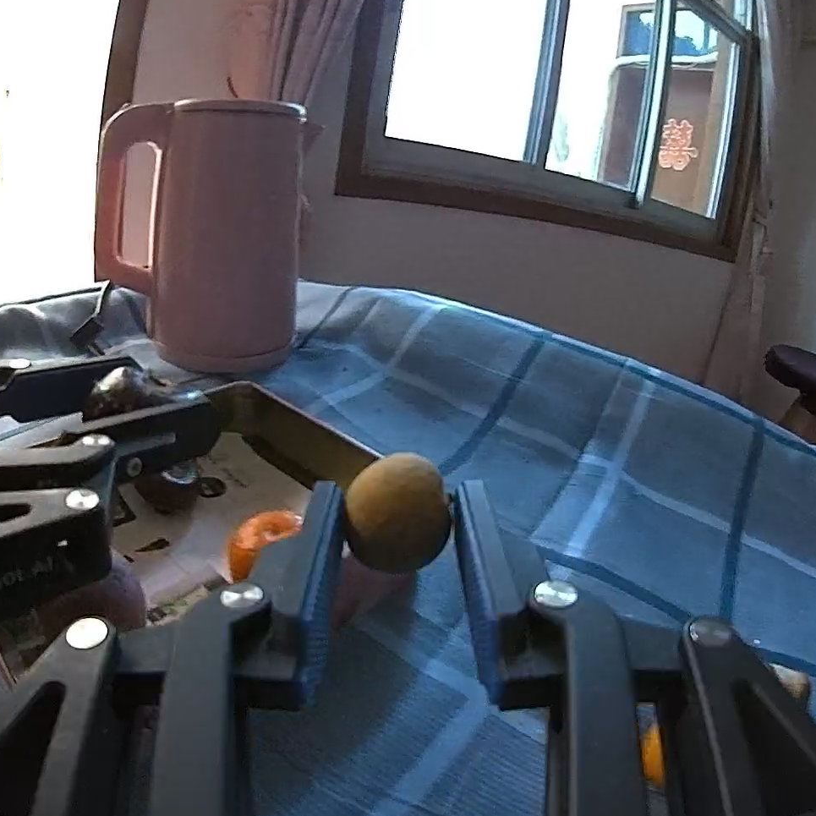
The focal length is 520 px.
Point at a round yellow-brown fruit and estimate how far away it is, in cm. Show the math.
Position in the image: (397, 498)
Endpoints: (398, 453), (398, 572)
Size in pixels = 572 - 453 = 119 px
Real size ≈ 2.7 cm
Distance = focal length × real size / size in pixels = 520 × 2.7 / 119 = 11.8 cm
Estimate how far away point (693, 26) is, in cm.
152.6
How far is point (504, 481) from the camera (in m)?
0.333
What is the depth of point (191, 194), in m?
0.379
